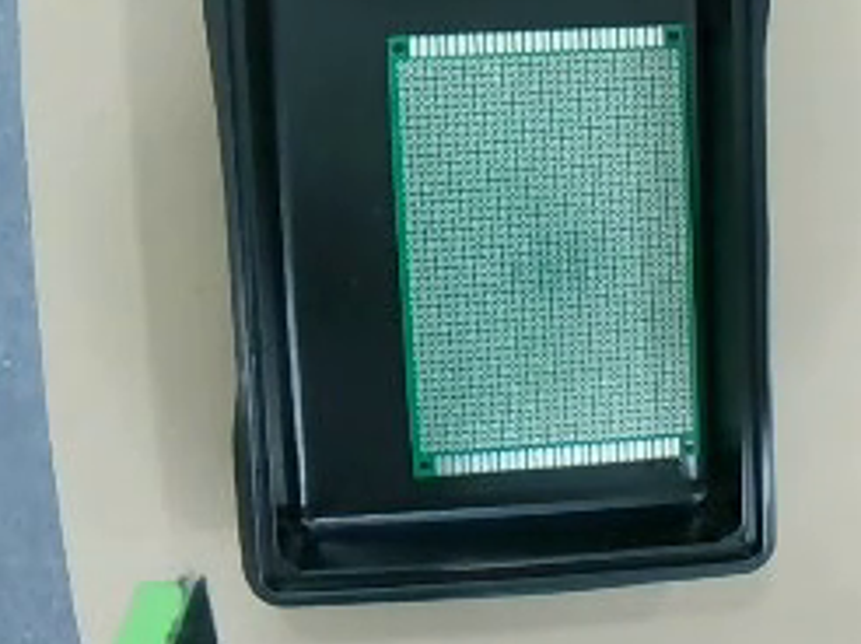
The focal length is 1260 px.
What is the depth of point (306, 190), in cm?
32.9
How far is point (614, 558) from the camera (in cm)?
32.4
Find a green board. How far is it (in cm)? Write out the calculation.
Position in the image: (540, 145)
Edges: (537, 34), (557, 467)
Span in pixels = √((557 - 537)² + (467 - 34)²) = 433 px
Real span ≈ 11.8 cm
Distance from the camera = focal length · real span / span in pixels = 1260 · 11.8 / 433 = 34.3 cm
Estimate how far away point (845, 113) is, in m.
0.349
